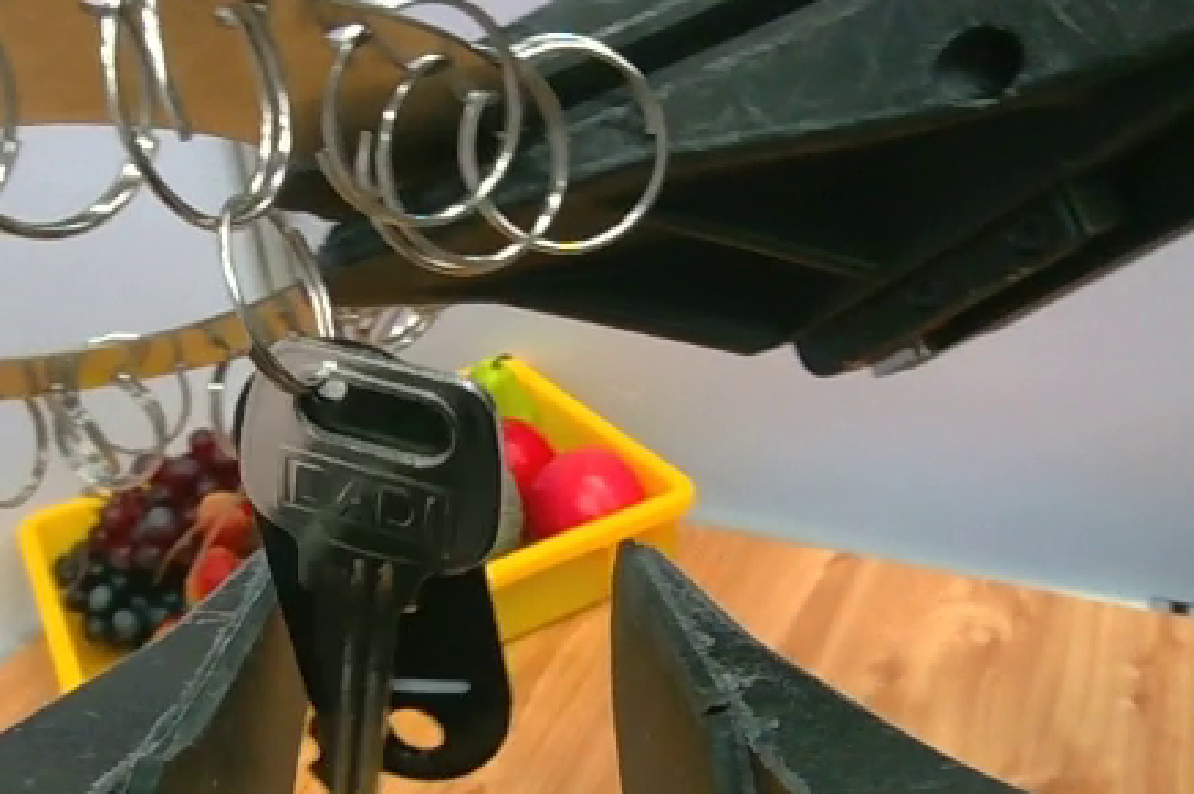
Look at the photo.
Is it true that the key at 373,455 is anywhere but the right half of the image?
yes
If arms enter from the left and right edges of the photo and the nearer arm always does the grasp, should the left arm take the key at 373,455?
yes
